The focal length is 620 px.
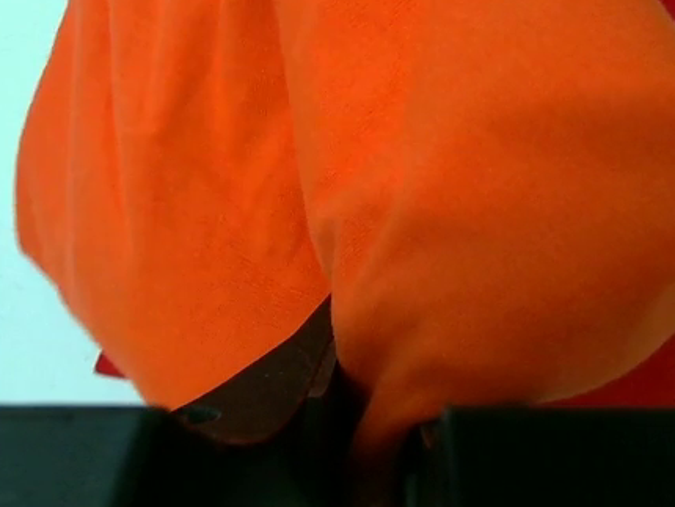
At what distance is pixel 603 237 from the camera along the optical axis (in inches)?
2.87

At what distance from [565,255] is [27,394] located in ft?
0.930

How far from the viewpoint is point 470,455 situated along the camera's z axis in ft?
0.115

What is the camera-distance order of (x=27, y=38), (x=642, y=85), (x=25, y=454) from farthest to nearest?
1. (x=27, y=38)
2. (x=642, y=85)
3. (x=25, y=454)

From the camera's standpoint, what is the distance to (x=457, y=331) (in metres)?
0.078

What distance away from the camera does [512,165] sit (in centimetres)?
7.6

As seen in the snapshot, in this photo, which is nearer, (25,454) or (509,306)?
(25,454)

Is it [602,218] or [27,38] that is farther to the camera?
[27,38]

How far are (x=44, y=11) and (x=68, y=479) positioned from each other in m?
0.276

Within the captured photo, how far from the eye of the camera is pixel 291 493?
6.6 cm

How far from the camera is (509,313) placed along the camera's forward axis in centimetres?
7.6

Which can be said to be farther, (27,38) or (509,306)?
(27,38)

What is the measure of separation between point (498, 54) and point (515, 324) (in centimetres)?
3.6

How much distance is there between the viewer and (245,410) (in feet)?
0.262

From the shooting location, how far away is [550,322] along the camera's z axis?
75 mm

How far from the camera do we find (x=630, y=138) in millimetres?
72

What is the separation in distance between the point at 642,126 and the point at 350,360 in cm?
5.0

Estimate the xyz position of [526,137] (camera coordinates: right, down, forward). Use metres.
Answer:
(0.024, -0.015, 0.076)

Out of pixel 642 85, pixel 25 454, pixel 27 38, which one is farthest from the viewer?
pixel 27 38

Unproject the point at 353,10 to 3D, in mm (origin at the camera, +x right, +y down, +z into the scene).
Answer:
(3, -38, 96)

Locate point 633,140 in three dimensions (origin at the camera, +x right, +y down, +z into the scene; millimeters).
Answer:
(37, -14, 72)
